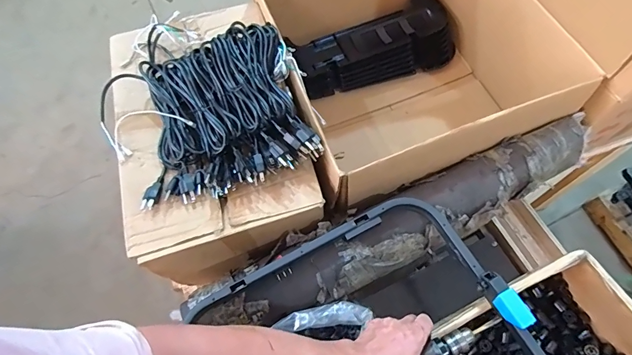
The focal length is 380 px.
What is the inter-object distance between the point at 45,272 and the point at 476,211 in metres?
1.703

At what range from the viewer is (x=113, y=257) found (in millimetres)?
1620

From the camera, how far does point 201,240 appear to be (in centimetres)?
63.7

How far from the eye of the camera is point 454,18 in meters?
1.049

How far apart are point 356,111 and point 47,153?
166.8 cm

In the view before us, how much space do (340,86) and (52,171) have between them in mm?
1591

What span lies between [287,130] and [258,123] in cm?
5.5

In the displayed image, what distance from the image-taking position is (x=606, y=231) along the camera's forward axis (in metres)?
1.482

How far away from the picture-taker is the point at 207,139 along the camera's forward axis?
28.09 inches

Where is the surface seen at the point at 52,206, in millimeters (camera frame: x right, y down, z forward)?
(-1222, 134, 1740)

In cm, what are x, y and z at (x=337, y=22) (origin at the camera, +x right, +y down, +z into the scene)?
(6.2, -43.9, 106.4)

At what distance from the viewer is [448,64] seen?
3.495 feet

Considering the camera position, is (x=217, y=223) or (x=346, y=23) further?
(x=346, y=23)

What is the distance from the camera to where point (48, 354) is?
0.987ft

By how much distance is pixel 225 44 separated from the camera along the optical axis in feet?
2.486

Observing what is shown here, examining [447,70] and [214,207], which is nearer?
[214,207]

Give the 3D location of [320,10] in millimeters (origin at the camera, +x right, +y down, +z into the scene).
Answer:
(11, -454, 1016)

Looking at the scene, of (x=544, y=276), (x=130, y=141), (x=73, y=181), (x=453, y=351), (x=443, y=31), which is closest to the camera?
(x=453, y=351)

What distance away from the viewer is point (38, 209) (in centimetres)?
172.4

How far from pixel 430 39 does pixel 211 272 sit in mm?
812

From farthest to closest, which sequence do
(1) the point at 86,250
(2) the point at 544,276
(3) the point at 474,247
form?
(1) the point at 86,250
(3) the point at 474,247
(2) the point at 544,276

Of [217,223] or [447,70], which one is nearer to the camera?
[217,223]

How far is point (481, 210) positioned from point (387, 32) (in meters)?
0.579
